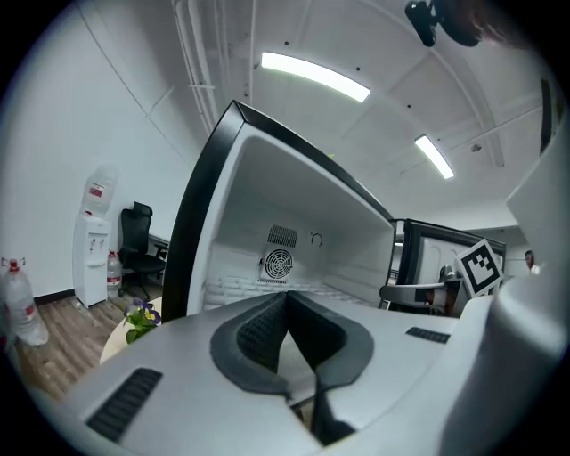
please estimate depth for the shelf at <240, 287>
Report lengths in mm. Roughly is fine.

276

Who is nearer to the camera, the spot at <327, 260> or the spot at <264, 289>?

spot at <264, 289>

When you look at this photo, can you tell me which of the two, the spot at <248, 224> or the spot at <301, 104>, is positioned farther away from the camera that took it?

spot at <301, 104>

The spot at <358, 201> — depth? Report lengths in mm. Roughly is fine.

199

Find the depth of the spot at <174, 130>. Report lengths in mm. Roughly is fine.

1562

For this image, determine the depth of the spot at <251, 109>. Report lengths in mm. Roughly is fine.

108

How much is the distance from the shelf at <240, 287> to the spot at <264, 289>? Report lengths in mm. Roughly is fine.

67

